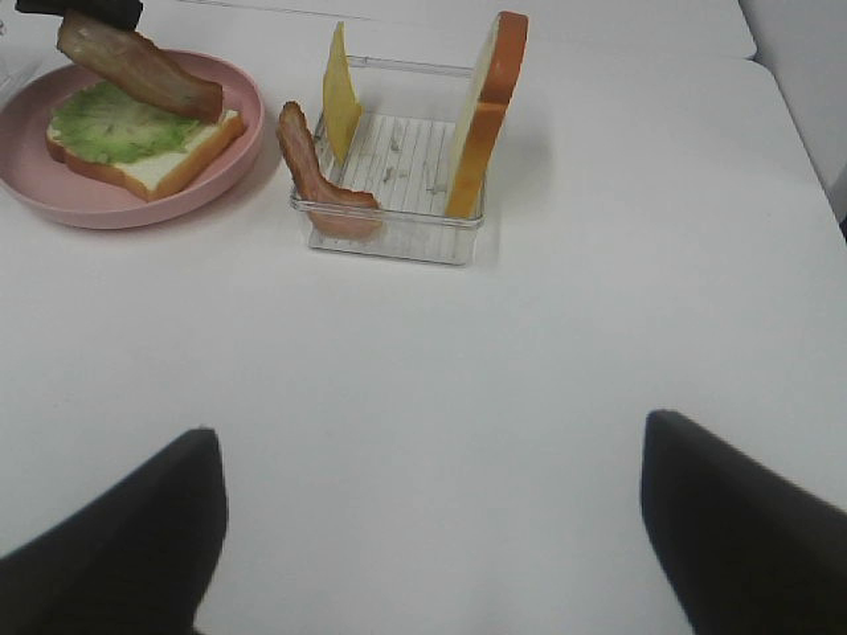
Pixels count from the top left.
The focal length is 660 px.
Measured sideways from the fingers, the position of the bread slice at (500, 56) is 5.6 centimetres right.
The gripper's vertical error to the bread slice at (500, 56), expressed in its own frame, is 6.3 centimetres up.
